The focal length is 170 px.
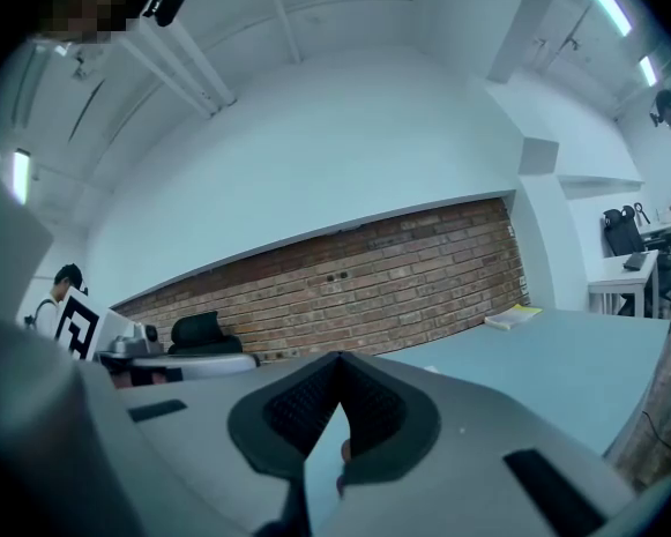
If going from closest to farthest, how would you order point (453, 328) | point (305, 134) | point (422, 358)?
point (422, 358), point (453, 328), point (305, 134)

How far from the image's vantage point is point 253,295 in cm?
97.6

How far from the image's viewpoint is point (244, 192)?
0.891m

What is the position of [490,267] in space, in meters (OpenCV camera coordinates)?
(0.864, -0.007, 0.776)

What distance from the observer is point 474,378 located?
40.9 centimetres

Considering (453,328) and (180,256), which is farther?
(180,256)

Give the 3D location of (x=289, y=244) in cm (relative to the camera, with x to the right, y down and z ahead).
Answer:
(-24.2, -12.7, 89.5)

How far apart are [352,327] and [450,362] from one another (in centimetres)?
48.3

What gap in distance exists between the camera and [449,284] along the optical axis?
80.9cm

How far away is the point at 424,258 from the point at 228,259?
106.5 cm

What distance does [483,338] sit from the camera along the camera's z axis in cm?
61.2

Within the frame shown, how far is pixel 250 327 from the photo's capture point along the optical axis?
0.961 metres

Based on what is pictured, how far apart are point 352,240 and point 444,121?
93.0 centimetres

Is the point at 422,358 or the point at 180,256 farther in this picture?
the point at 180,256

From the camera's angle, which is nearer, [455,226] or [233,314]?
[455,226]

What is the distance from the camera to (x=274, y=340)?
930 millimetres

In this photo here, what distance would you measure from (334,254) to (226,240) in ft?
1.977

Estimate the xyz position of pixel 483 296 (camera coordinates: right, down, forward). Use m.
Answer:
(0.806, 0.152, 0.769)

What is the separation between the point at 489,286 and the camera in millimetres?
768

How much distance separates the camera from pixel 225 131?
98.8 cm

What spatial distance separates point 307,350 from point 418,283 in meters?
0.689

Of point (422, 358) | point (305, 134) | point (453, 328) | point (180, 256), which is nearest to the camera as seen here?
point (422, 358)

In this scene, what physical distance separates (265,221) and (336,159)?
1.599 ft
